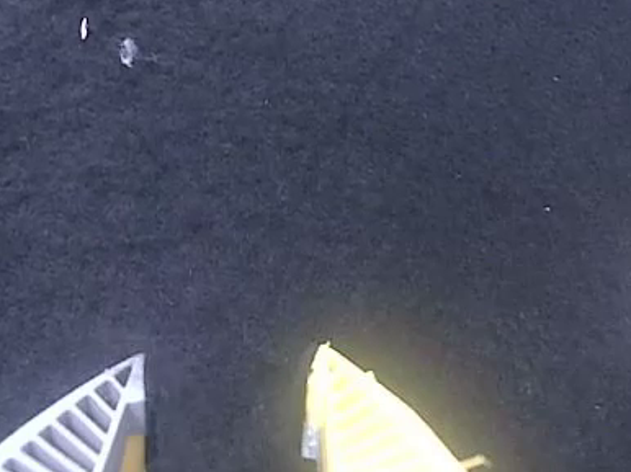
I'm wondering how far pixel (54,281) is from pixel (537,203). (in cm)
14 centimeters
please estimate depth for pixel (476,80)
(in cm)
26 centimeters
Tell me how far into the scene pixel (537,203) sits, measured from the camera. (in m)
0.24 meters
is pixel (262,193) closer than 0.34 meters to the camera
yes
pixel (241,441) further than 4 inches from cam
yes
